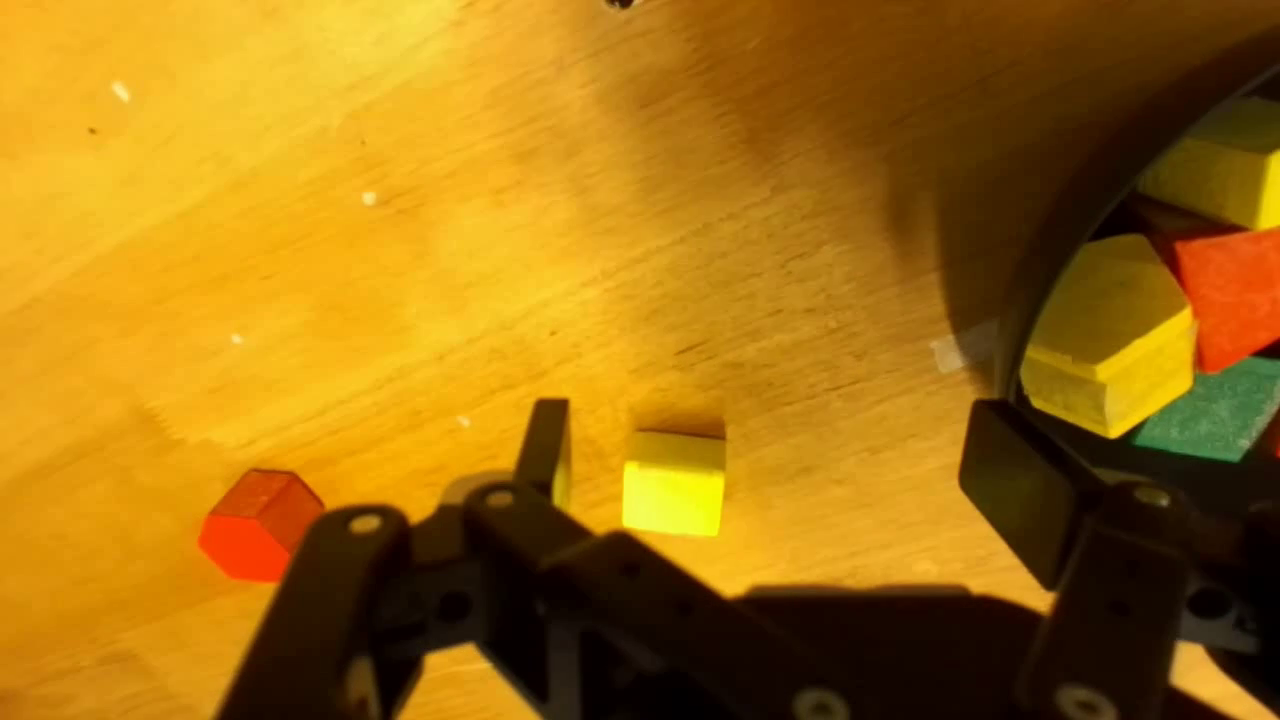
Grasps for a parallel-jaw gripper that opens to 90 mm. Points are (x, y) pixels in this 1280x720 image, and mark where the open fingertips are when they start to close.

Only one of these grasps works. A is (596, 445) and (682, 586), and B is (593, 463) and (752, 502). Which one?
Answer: B

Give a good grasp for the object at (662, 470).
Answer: [[624, 378], [724, 531]]

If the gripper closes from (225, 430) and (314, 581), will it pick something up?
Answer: Yes

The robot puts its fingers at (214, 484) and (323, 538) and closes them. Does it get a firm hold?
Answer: Yes

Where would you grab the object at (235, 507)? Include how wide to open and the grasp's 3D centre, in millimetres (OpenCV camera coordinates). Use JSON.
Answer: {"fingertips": [[210, 480], [328, 537]], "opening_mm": 52, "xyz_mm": [-156, 61, 307]}

